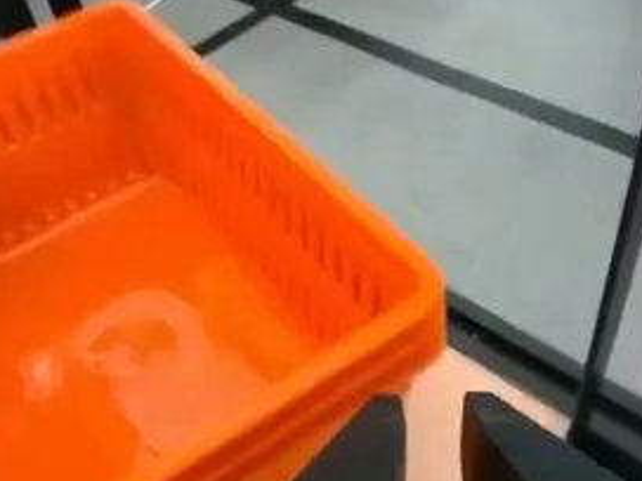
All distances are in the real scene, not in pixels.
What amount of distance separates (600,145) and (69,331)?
1548 millimetres

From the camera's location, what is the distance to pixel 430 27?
2.028 meters

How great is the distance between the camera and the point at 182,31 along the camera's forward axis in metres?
2.174

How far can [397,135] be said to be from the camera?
1.716 metres

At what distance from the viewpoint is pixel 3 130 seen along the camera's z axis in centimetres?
22.7

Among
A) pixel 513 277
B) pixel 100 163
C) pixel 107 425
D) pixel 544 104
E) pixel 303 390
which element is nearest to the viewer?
pixel 303 390

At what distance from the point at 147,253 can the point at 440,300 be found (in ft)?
0.388

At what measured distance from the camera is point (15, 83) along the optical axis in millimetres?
223

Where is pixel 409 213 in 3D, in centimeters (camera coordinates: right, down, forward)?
(18.0, -5.3, 153.7)

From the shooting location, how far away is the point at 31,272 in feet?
0.775

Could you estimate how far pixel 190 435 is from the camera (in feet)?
0.621

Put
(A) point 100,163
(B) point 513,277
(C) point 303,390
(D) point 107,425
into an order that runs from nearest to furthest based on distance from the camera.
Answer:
(C) point 303,390 < (D) point 107,425 < (A) point 100,163 < (B) point 513,277

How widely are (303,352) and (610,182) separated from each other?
4.753 ft

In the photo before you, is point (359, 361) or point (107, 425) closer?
point (359, 361)

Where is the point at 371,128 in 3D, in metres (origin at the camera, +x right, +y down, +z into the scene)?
(0.117, -0.252, 1.751)

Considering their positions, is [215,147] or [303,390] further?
[215,147]

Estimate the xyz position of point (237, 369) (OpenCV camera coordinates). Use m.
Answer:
(-0.022, 0.034, 0.200)

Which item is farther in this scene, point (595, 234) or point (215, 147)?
point (595, 234)

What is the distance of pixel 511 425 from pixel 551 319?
1.272m

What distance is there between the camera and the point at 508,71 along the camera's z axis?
1.833m

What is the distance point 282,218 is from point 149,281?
0.187 feet

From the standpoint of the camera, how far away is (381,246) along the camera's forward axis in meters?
0.155

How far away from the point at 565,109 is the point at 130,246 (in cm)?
160.8
